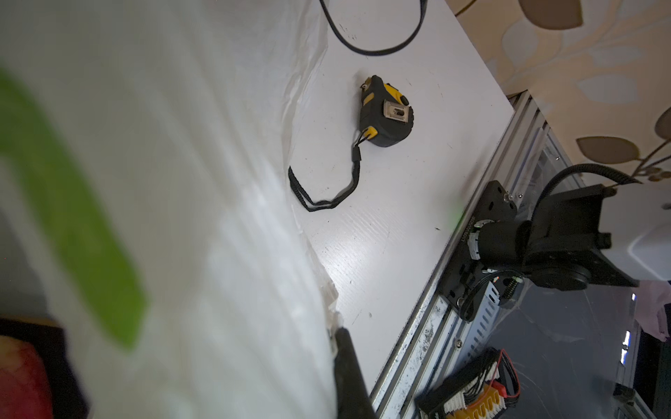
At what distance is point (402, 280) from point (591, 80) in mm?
451

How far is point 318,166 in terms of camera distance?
0.258 metres

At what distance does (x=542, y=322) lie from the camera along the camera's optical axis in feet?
1.277

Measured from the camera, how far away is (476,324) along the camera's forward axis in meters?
0.330

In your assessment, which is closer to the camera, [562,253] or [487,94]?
[562,253]

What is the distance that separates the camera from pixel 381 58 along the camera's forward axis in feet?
1.009

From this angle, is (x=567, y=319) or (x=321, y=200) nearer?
(x=321, y=200)

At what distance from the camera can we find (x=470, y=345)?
0.320m

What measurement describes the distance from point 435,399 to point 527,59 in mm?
529

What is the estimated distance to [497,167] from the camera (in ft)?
1.261

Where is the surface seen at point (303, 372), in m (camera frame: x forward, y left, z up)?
(0.139, 0.019, -0.091)

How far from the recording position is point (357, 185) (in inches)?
10.85

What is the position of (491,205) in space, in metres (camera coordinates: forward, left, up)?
(0.359, -0.240, 0.005)

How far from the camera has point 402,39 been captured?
32.5 cm

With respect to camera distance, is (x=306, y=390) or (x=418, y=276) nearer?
(x=306, y=390)

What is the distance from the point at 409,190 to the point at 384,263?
0.096 metres

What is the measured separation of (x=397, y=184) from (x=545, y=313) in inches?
13.82
